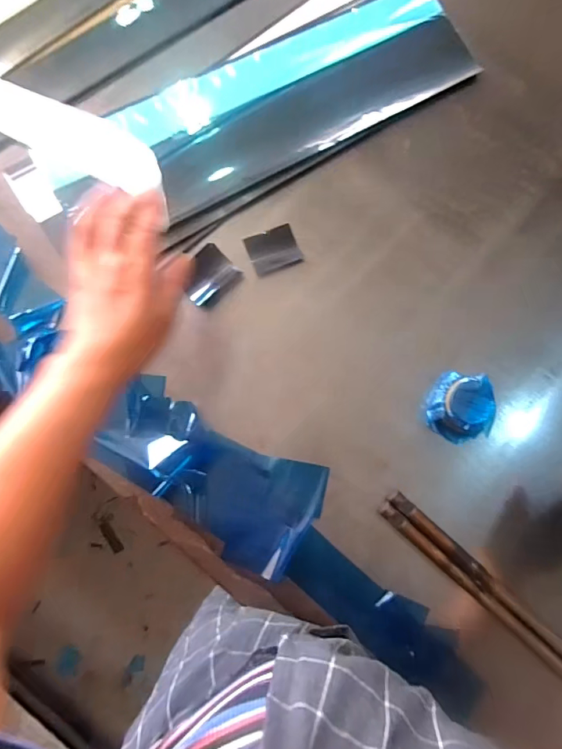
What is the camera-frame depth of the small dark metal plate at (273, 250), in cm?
51.6
